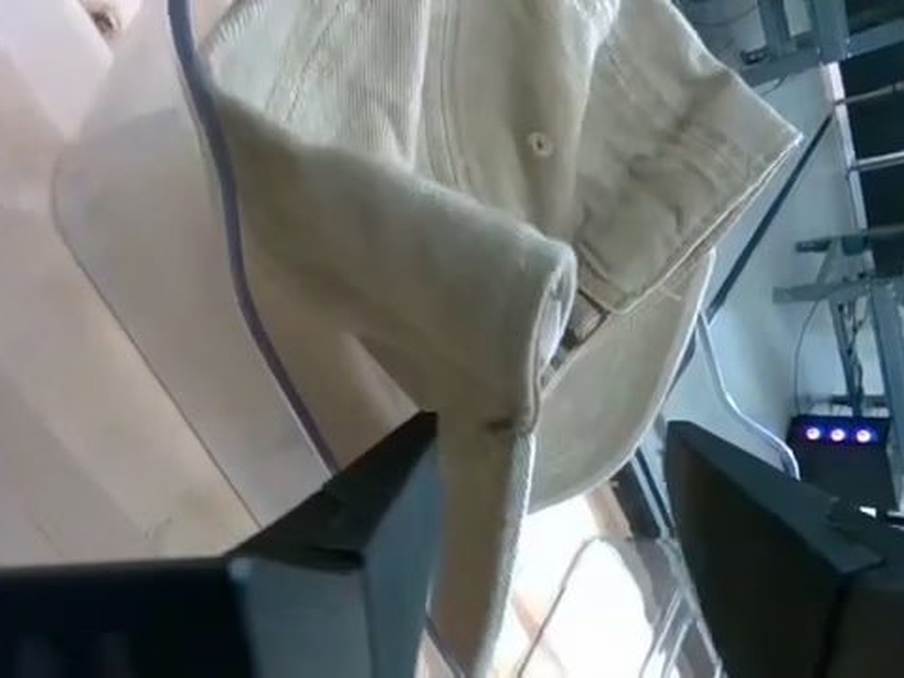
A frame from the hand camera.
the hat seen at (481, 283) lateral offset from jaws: left 16 millimetres
